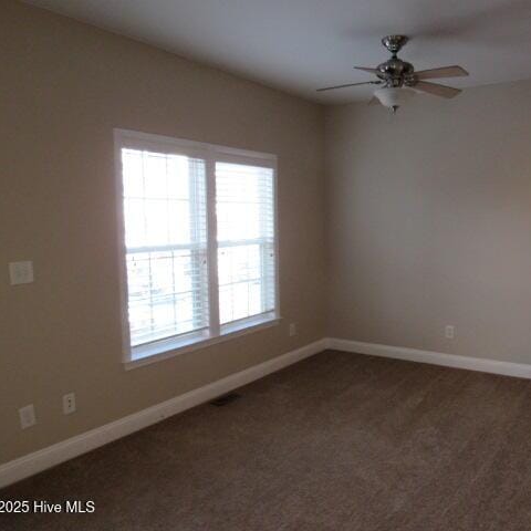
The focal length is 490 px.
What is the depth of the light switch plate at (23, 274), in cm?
267.0
